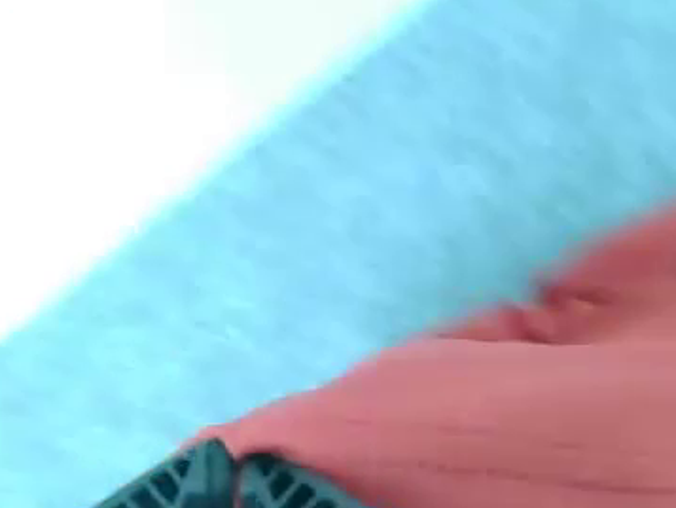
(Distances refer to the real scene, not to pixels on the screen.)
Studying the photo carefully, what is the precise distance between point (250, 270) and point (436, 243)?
9.7 centimetres

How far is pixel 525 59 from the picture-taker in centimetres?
44.9

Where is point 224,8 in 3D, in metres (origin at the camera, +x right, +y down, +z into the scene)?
(-0.056, -0.120, 0.428)

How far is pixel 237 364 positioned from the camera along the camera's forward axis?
420 mm

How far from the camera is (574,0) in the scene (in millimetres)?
456

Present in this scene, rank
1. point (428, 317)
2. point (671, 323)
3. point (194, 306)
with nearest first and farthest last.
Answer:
point (671, 323), point (428, 317), point (194, 306)

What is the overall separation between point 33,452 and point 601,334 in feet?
0.950

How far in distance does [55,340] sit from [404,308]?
19.7 centimetres

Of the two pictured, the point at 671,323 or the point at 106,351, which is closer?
the point at 671,323

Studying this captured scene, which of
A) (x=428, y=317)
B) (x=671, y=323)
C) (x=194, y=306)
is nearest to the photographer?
(x=671, y=323)

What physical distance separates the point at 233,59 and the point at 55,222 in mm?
131

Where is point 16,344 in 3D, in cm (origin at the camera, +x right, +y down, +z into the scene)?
(-18.2, 5.0, 47.0)

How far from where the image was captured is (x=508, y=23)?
463 mm

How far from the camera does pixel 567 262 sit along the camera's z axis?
1.283 feet

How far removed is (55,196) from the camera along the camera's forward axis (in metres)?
0.452

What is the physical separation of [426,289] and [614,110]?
122 mm

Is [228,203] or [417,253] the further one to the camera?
[228,203]

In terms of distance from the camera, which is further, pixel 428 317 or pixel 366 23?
pixel 366 23

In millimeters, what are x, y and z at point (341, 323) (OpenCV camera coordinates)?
(2, 34, 413)

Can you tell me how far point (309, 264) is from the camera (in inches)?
17.08

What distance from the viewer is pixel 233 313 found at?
1.427ft

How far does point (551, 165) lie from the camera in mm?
417

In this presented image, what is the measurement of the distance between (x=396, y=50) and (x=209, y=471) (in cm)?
38.5
